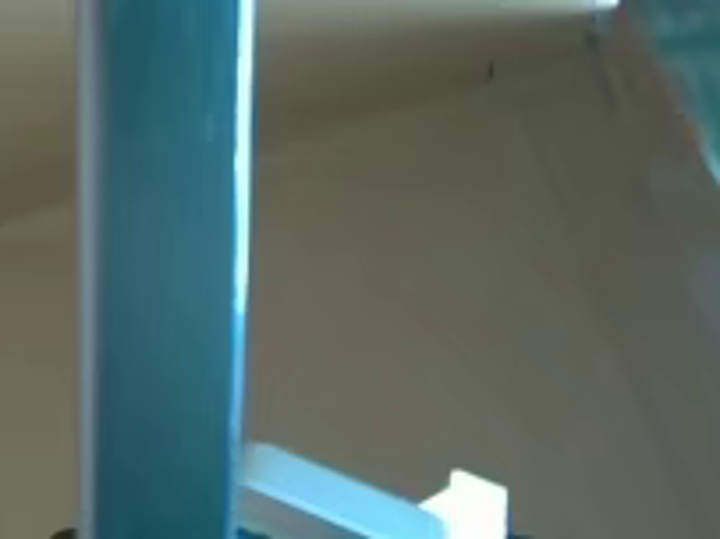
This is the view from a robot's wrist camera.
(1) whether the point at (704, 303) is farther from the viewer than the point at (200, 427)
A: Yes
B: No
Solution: A
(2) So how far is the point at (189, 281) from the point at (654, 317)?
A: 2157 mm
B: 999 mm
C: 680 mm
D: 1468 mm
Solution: B
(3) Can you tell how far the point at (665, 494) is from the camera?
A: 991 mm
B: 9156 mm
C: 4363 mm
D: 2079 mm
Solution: A
